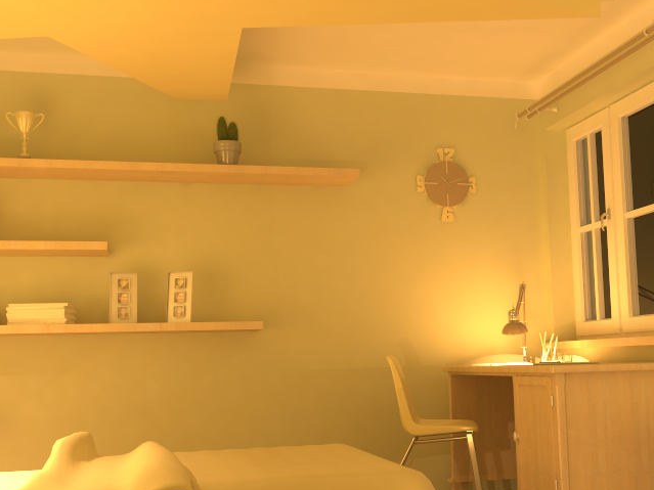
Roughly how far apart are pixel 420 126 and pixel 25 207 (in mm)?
2187

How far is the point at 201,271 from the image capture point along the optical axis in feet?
16.0

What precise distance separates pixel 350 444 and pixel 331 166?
1540 millimetres

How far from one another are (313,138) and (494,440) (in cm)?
195

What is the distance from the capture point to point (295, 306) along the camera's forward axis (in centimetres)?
496

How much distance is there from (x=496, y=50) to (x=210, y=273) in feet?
6.38

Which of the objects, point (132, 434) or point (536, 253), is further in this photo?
point (536, 253)

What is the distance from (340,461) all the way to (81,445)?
3.29ft

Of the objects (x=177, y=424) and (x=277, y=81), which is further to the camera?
(x=277, y=81)

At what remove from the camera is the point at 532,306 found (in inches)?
206

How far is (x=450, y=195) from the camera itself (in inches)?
205

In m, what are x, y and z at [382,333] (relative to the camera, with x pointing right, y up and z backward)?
(0.31, -0.50, -5.04)

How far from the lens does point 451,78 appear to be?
5313 mm

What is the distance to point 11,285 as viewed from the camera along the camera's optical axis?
469cm

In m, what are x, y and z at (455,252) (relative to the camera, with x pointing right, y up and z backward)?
(0.74, -0.04, -5.18)

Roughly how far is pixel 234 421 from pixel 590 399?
196cm

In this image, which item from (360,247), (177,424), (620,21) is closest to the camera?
(620,21)

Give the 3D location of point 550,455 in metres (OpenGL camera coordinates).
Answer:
(0.92, -0.87, -3.66)

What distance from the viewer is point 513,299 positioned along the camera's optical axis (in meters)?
5.22

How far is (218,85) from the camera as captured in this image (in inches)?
181

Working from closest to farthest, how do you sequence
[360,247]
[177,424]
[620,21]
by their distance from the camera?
[620,21]
[177,424]
[360,247]

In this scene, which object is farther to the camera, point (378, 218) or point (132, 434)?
point (378, 218)

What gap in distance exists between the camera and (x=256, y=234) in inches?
196
